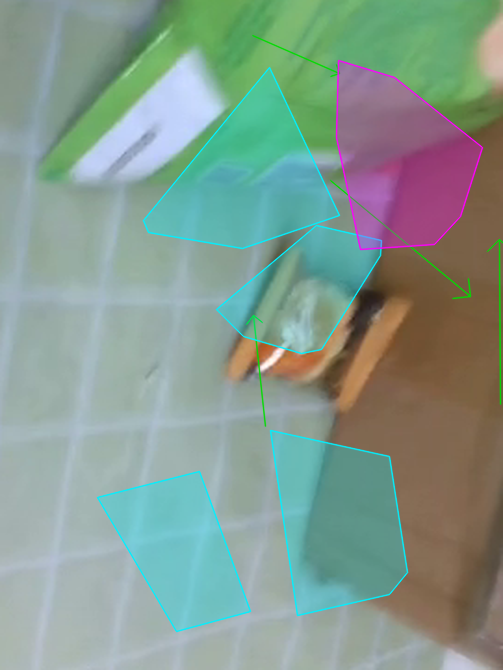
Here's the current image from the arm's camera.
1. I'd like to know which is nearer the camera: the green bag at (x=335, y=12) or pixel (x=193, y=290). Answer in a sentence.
Weighing the green bag at (x=335, y=12) against pixel (x=193, y=290) for camera distance, the nearer is the green bag at (x=335, y=12).
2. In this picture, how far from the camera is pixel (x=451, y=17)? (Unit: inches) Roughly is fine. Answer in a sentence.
From the look of it, pixel (x=451, y=17) is 13 inches from the camera.
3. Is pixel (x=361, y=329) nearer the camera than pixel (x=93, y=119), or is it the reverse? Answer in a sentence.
Of pixel (x=361, y=329) and pixel (x=93, y=119), the camera is closer to pixel (x=93, y=119).
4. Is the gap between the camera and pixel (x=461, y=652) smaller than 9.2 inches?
no
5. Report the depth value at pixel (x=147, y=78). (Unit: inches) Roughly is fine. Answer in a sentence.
The distance from the camera to pixel (x=147, y=78) is 13 inches.
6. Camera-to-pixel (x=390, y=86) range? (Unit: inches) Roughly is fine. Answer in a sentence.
The depth at pixel (x=390, y=86) is 14 inches.
